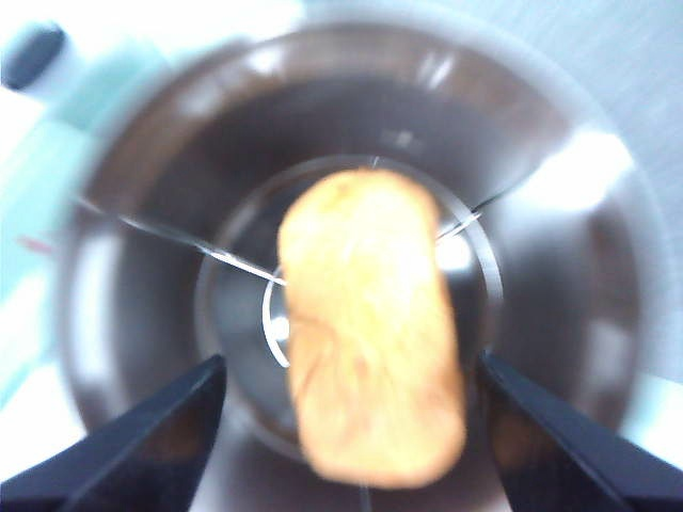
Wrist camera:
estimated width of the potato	1.8 in
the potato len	3.3 in
